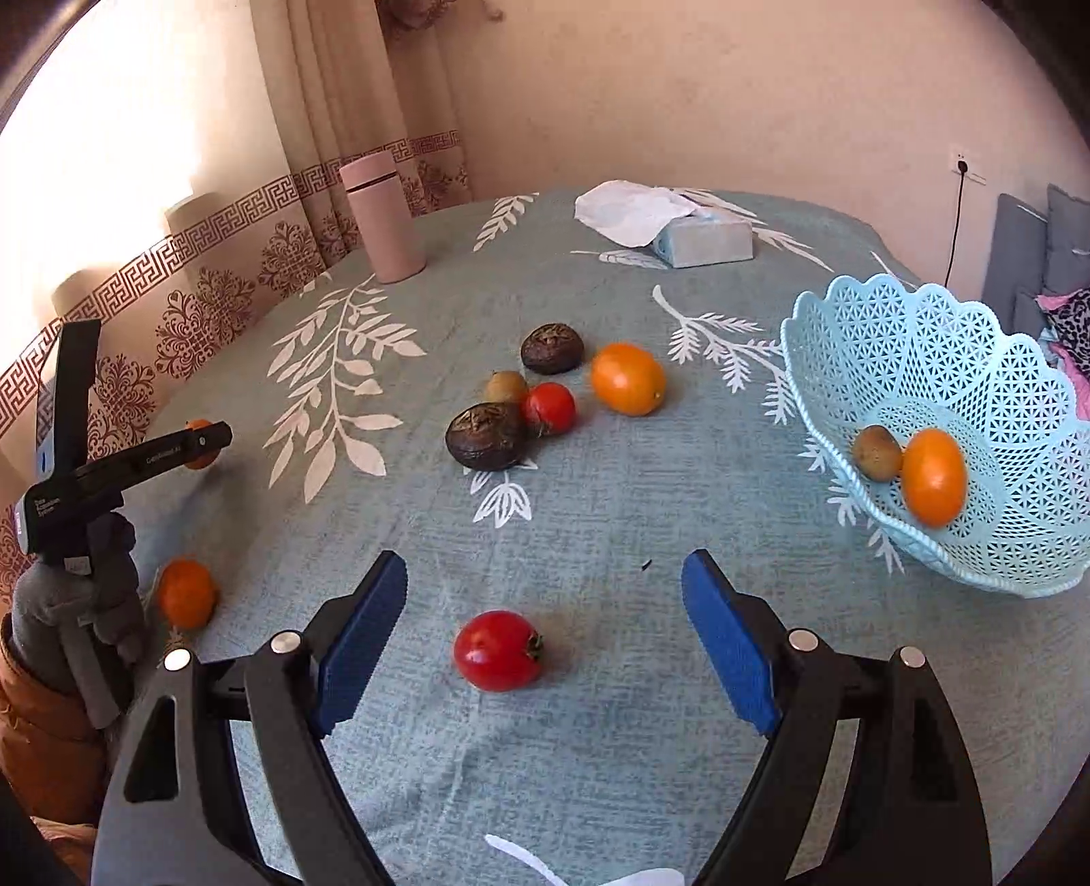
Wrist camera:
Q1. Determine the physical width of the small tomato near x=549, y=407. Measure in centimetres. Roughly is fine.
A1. I'd put it at 3 centimetres.

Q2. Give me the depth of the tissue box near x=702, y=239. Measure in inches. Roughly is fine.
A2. Roughly 13 inches from the viewpoint.

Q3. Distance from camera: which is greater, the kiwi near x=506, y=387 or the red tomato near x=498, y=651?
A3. It's the kiwi.

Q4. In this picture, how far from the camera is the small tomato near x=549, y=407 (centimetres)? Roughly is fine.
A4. Its depth is about 21 centimetres.

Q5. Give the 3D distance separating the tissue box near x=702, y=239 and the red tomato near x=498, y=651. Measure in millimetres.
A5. Around 368 millimetres, point to point.

